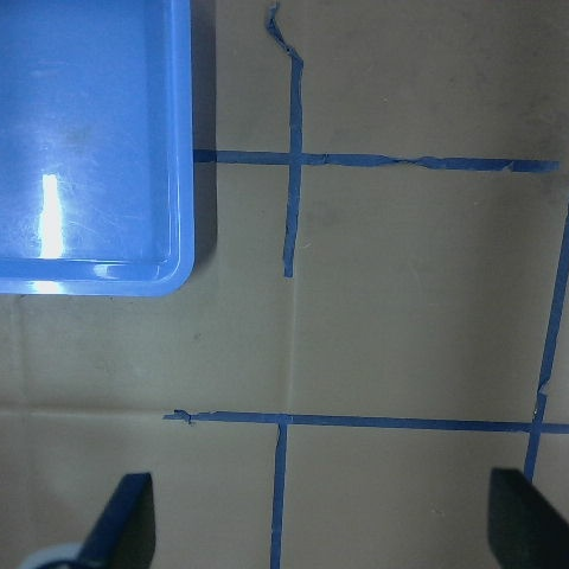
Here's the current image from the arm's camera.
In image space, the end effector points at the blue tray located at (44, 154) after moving up.
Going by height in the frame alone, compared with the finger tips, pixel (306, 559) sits lower.
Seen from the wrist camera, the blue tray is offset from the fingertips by 0.208 meters to the left.
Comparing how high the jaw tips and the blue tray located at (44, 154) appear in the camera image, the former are lower.
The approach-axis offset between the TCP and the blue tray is 0.318 meters.
